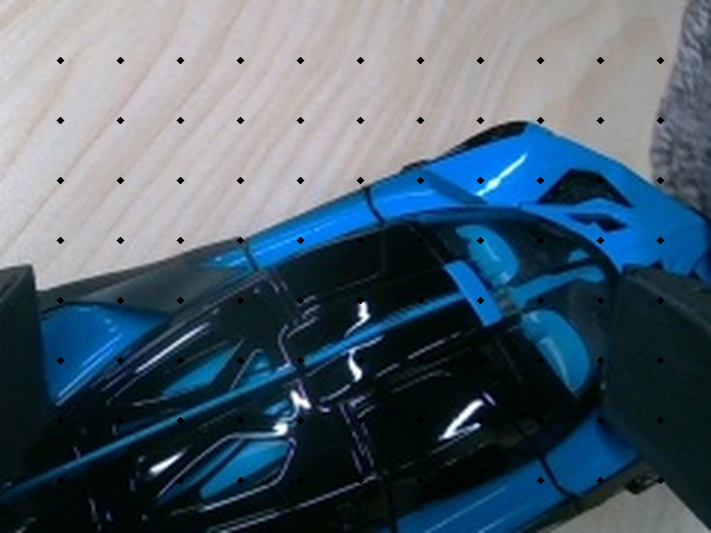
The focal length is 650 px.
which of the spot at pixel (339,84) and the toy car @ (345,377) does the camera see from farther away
The spot at pixel (339,84).
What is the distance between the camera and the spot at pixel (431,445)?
95 millimetres.
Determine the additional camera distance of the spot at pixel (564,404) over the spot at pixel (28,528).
26 millimetres.
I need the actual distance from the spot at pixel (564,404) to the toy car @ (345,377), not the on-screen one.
32 millimetres.
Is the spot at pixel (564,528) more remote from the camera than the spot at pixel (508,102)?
No.
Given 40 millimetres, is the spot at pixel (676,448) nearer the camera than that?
No.
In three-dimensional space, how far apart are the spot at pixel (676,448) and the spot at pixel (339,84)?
120 millimetres.
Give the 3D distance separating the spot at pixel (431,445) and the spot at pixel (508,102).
108 millimetres.
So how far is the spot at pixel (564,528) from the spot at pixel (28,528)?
89 millimetres.
